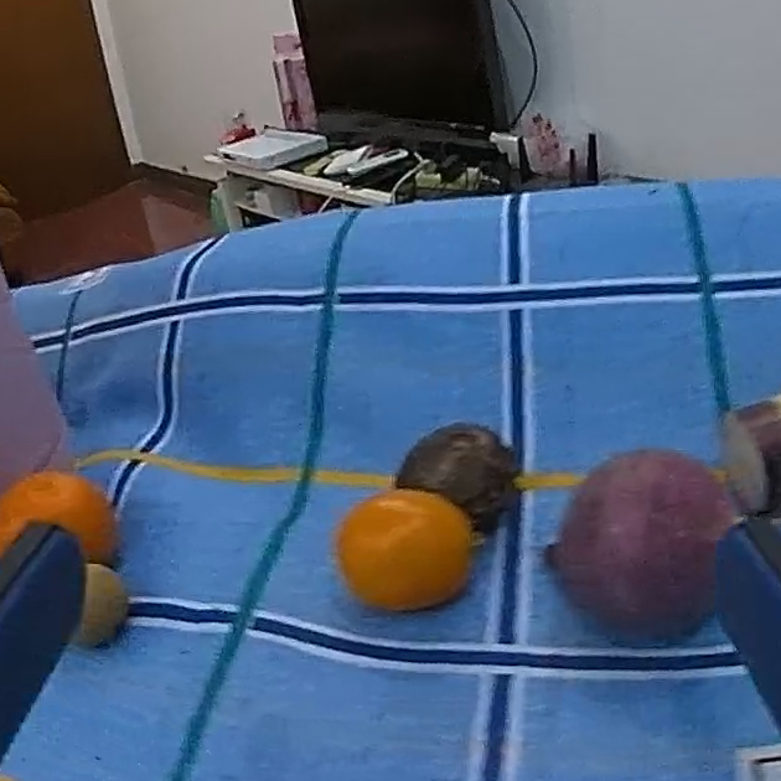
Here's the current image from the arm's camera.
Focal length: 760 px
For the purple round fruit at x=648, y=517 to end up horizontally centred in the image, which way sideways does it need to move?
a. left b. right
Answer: a
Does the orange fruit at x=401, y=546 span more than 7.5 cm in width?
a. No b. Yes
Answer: a
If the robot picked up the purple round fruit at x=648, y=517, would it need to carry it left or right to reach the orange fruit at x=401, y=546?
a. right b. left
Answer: b
